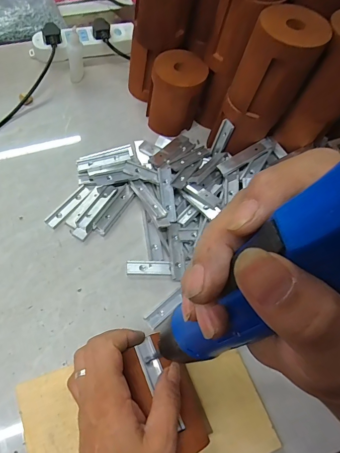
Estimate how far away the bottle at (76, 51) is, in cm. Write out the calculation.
Opposite edges: (72, 27), (77, 83)
True size ≈ 9.5 cm
Size in the image = √((77 - 72)² + (83 - 27)²) = 56 px
Focal length ≈ 330 px
Distance = focal length · true size / size in the image = 330 · 9.5 / 56 = 56.0 cm
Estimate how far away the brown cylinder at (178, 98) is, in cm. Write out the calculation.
Opposite edges: (186, 50), (159, 134)
True size ≈ 13.8 cm
Size in the image = √((186 - 159)² + (134 - 50)²) = 88 px
Distance = focal length · true size / size in the image = 330 · 13.8 / 88 = 51.8 cm
